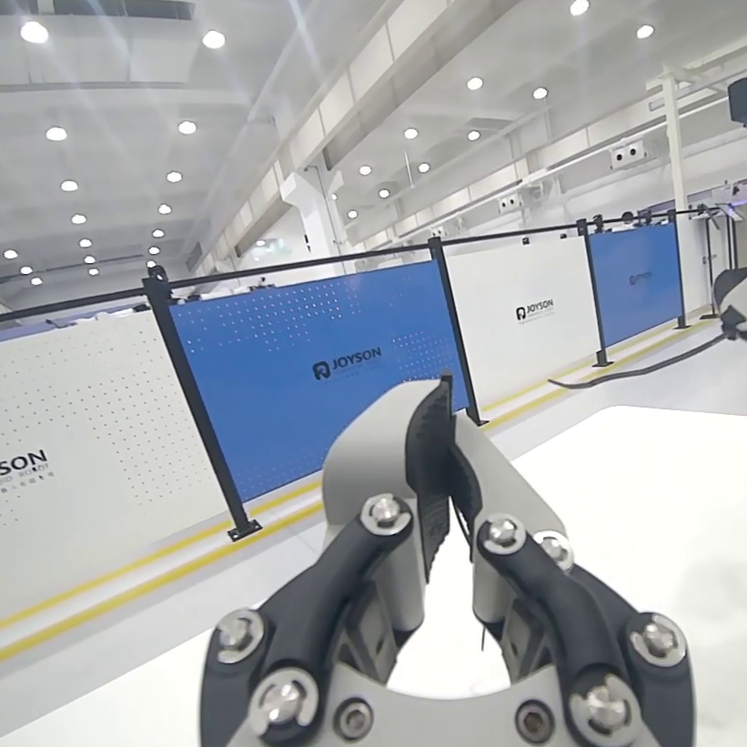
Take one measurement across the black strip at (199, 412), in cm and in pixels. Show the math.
Actual size ≈ 119.2 cm
Endpoints: (148, 278), (246, 534)
Size in the image = √((246 - 148)² + (534 - 278)²) = 274 px
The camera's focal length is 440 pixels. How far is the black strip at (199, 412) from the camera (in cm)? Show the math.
Depth = focal length × actual size / size in the image = 440 × 119.2 / 274 = 191.4 cm
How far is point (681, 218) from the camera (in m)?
3.871
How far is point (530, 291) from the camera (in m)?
3.037
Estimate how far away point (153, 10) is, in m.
3.069
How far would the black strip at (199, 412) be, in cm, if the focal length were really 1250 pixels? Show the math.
Depth = focal length × actual size / size in the image = 1250 × 119.2 / 274 = 543.8 cm
